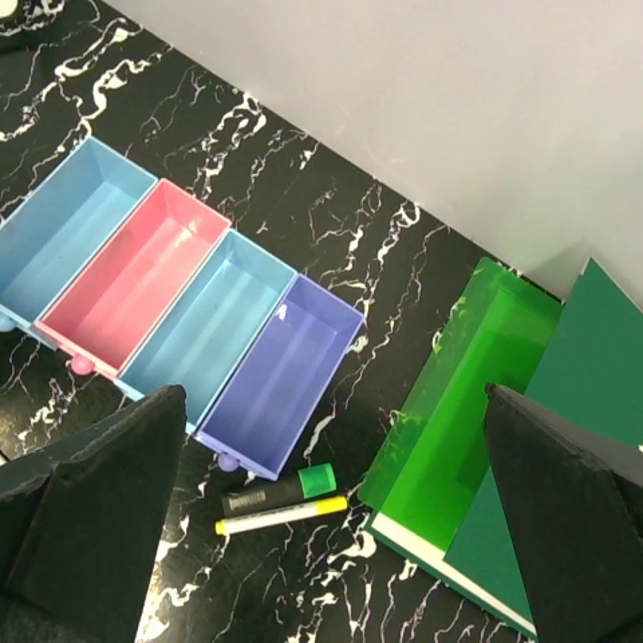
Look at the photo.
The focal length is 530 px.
**If we only count the gripper's forward direction, how far is the blue bin @ column 257, row 418 from the fingertips? Tell me briefly.**
About 178 mm along the axis.

**How far would my fingertips travel in a straight line to get to the pink bin @ column 111, row 307? Tell me briefly.**
About 405 mm.

**Could you tell me how far to the left or right the blue bin @ column 257, row 418 is from the fingers? Tell me briefly.**
Should be 73 mm to the left.

**Give the horizontal offset in the image from the fingertips to the blue plastic box @ column 201, row 340. Tell me briefly.**
Just about 128 mm to the left.

**How far must the jaws travel forward to reach the level of the blue plastic box @ column 201, row 340? Tell me briefly.**
238 mm.

